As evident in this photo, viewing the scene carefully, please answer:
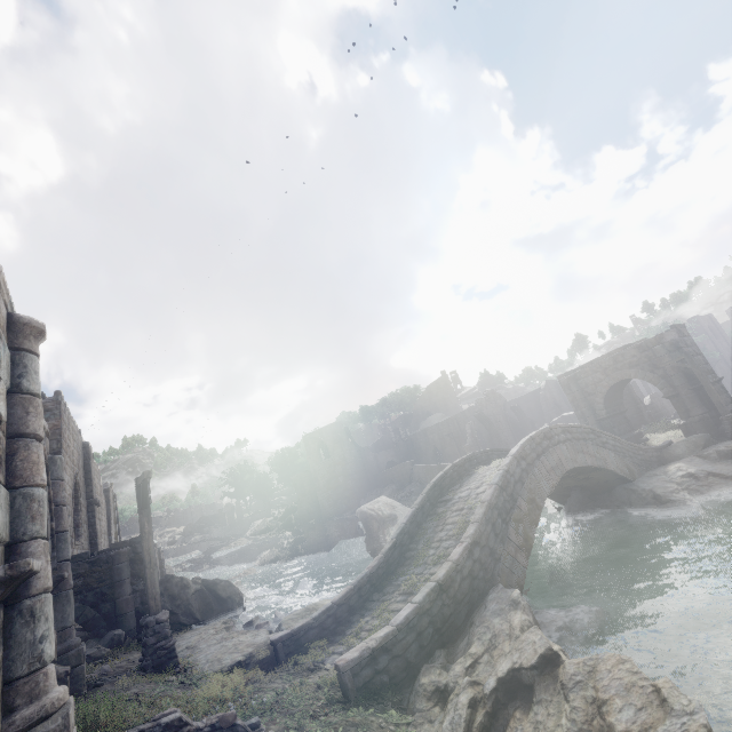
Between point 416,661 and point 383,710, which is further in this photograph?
point 416,661

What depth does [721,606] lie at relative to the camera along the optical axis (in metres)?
8.61

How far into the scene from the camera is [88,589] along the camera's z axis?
1190 centimetres

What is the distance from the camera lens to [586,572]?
13117mm

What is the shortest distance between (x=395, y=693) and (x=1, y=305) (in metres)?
9.12

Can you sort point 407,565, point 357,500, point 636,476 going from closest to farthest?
point 407,565 → point 636,476 → point 357,500

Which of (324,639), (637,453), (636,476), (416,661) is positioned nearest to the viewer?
(416,661)

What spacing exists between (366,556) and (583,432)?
20651 mm

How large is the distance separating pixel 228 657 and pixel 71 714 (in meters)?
6.87

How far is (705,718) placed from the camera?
3.66 metres

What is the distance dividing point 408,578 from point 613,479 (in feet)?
33.2

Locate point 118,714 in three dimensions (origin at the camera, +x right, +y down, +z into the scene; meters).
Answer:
(-4.19, 5.90, 6.20)

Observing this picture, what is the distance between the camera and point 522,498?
36.7 feet

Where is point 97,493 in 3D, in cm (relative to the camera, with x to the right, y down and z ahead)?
(-1839, 874, 2509)

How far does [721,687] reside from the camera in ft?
20.7

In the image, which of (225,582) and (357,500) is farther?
(357,500)

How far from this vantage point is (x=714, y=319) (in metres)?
64.9

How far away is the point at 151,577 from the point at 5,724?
22.5 ft

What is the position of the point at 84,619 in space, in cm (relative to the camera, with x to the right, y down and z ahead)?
(-886, 796, 1150)

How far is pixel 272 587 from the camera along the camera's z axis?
23.1 meters

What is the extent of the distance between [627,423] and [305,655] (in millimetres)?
26043

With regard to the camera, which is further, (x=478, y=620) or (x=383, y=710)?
(x=478, y=620)

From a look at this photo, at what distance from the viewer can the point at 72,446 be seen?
1747 centimetres
